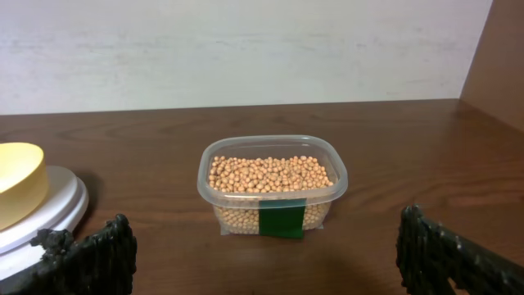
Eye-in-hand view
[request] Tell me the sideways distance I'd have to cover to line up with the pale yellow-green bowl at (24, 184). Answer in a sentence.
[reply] The off-center distance of the pale yellow-green bowl at (24, 184) from the gripper centerline is 23.1 centimetres to the left.
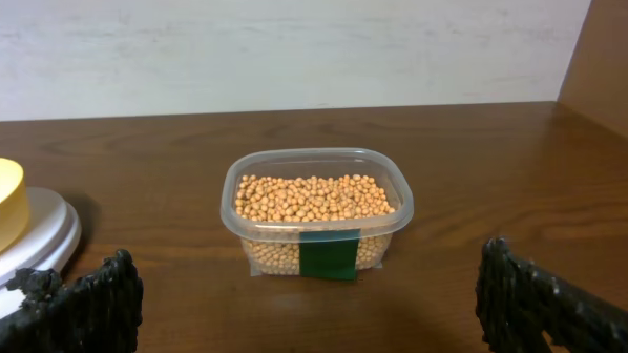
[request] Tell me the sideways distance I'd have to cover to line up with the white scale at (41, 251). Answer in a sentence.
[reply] The off-center distance of the white scale at (41, 251) from the gripper centerline is 21.7 centimetres to the left.
